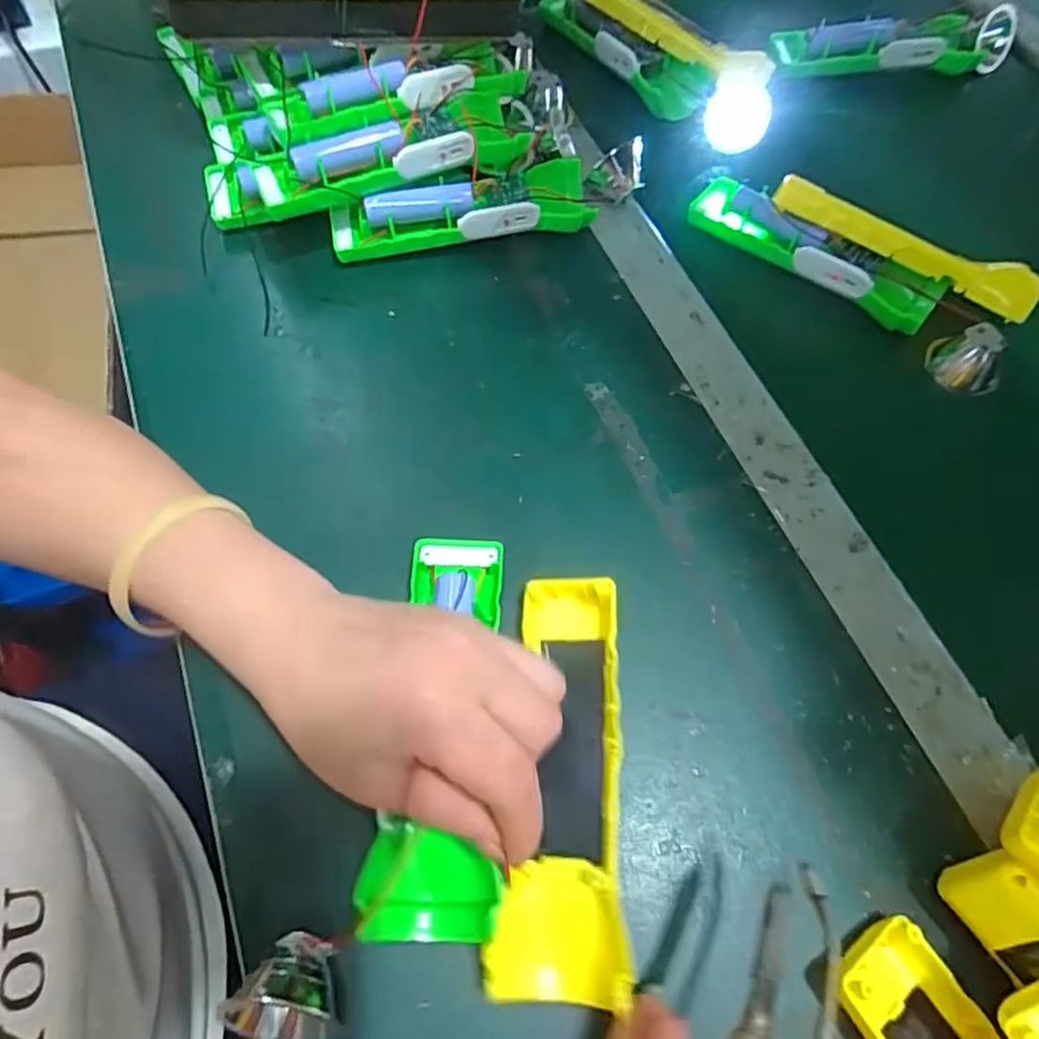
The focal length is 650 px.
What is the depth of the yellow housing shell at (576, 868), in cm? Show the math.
Opposite edges: (557, 577), (557, 1003)
Physical size ≈ 17.7 cm
Apparent size = 1003 - 577 = 426 px
Distance from the camera = focal length · physical size / apparent size = 650 · 17.7 / 426 = 27.0 cm
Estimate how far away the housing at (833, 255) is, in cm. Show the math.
Opposite edges: (694, 196), (930, 316)
Physical size ≈ 17.0 cm
Apparent size = √((930 - 694)² + (316 - 196)²) = 265 px
Distance from the camera = focal length · physical size / apparent size = 650 · 17.0 / 265 = 41.7 cm
